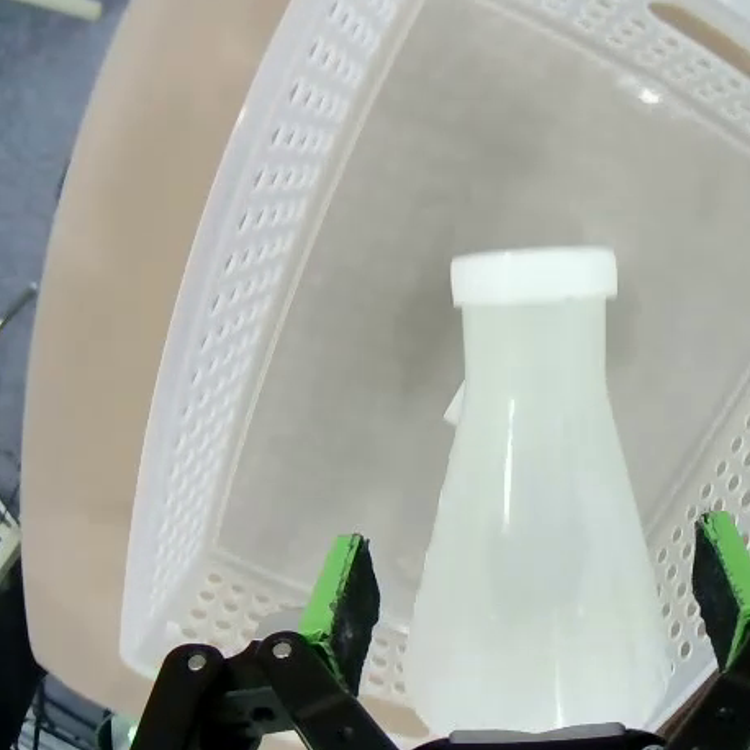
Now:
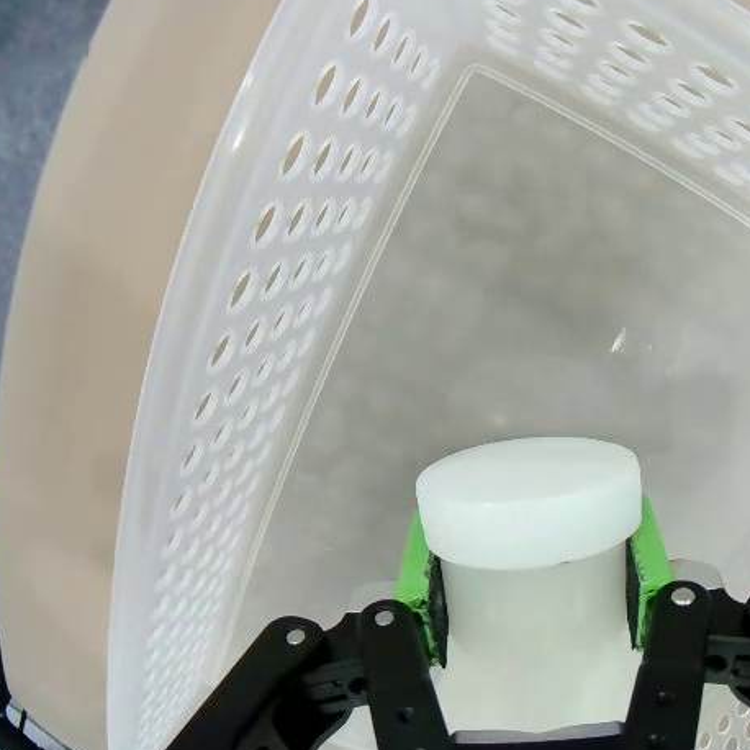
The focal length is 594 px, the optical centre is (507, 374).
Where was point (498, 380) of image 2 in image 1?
[460, 217]
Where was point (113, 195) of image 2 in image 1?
[147, 110]
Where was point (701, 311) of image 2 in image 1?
[608, 155]
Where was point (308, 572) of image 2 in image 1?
[313, 411]
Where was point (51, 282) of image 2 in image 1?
[86, 189]
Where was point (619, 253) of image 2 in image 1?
[542, 115]
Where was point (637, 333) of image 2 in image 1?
[561, 173]
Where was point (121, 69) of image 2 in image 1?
[153, 14]
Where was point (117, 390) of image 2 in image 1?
[145, 272]
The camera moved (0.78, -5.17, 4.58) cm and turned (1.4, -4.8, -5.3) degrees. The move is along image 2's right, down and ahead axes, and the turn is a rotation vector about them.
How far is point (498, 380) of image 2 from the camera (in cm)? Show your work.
In image 1: (460, 217)
Lens distortion: small
With the camera's turn undone = (460, 217) rotated by (-1.4, 4.8, 5.3) degrees = (524, 231)
Shift in y = 231 − 380 = -149 px
Pixels from centre = 231 − 374 = -143 px
Depth = (focal length × move down − pixels from centre × move ahead) / shift = (594 × (-5.17) − (-143) × 4.58) / (-149) = (-3070.98 − (-654.94)) / (-149) = -2416.04 / (-149) = 16.2 cm
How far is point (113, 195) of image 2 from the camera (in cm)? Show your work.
In image 1: (147, 110)
Lens distortion: too large to triangulate
Depth ≈ 14.3 cm
